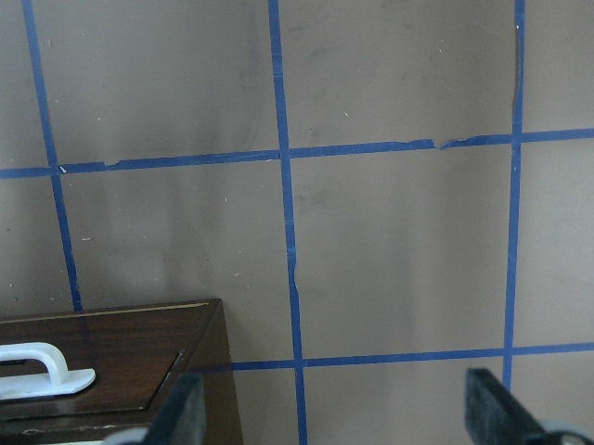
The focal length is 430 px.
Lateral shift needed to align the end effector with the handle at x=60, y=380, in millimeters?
191 millimeters left
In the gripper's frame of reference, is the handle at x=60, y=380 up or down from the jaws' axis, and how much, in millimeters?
76 millimeters down
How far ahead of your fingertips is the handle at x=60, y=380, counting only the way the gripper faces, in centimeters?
15.1 centimeters
